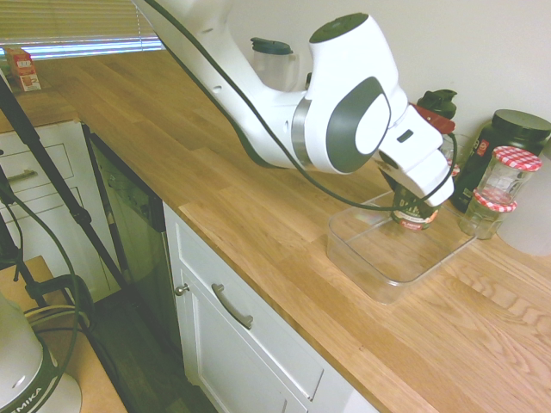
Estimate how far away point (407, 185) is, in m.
0.490
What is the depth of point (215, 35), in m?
0.298
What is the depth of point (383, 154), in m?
0.431
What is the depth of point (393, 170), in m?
0.504
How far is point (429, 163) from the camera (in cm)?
42.0
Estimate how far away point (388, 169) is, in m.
0.520
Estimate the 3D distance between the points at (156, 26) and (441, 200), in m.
0.387
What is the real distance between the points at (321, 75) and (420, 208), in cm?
29.9
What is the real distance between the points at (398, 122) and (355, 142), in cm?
11.2
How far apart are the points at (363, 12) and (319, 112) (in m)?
0.126
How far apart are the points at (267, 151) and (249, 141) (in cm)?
2.9
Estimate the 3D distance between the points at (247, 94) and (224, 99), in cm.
3.1
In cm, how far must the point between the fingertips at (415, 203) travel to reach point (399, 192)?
3.5
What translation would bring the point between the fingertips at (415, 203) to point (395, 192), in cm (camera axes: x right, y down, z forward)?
-2.9, -2.0, 1.6
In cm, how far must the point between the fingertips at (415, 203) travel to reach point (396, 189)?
4.0
